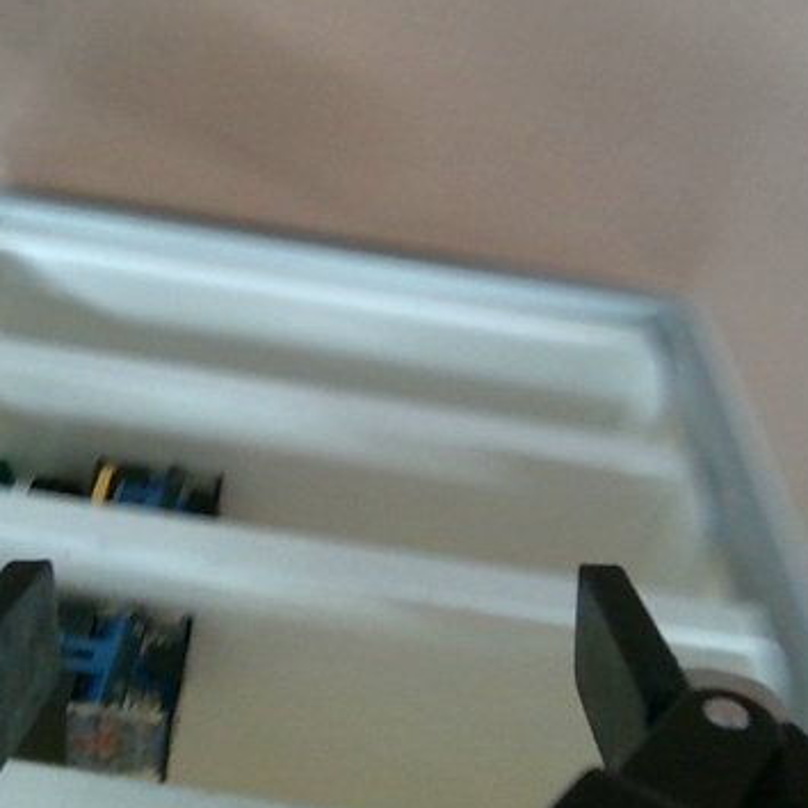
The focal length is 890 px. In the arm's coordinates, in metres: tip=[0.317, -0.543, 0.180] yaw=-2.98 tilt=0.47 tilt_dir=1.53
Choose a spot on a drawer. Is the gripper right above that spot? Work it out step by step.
Drawer: pixel (318, 546)
Spot straight below the gripper: (392, 183)
Gap right in the picture ≈ -0.007 m
Gap up in the picture ≈ -0.026 m
Picture right, in the arm's axes = (cos(yaw), sin(yaw)) = (cos(-2.98), sin(-2.98)) = (-0.987, -0.161)
Picture up, in the arm's axes = (-sin(yaw), cos(yaw)) = (0.161, -0.987)
Move = gap right × picture right + gap up × picture up = -0.007 × (-0.987, -0.161) + (-0.026) × (0.161, -0.987) = (0.003, 0.027) m
Target = tip + move = (0.317, -0.543) + (0.003, 0.027) = (0.320, -0.516) m
Distance to move = √(0.003² + 0.027²) = 0.027 m
Lined up (within 0.02 m)? 0.027 ≥ 0.02, so no
